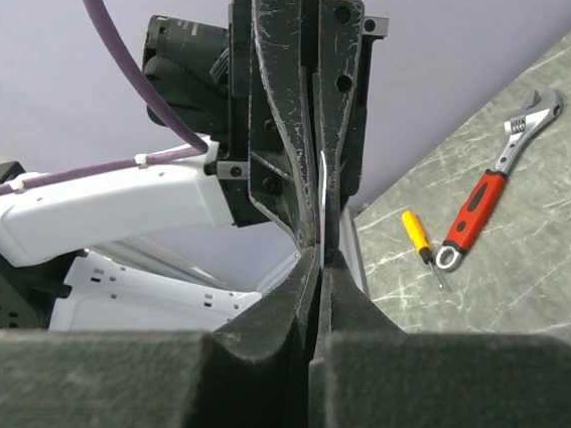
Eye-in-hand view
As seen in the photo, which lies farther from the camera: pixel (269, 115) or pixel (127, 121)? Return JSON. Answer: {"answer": "pixel (127, 121)"}
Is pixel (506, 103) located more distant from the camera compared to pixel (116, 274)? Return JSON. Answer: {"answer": true}
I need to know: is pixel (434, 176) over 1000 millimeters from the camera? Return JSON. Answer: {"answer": false}
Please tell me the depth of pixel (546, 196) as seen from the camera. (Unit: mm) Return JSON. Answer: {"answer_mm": 436}
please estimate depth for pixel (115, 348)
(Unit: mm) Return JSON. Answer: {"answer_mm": 35}
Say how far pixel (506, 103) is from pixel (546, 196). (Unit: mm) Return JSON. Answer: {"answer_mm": 179}
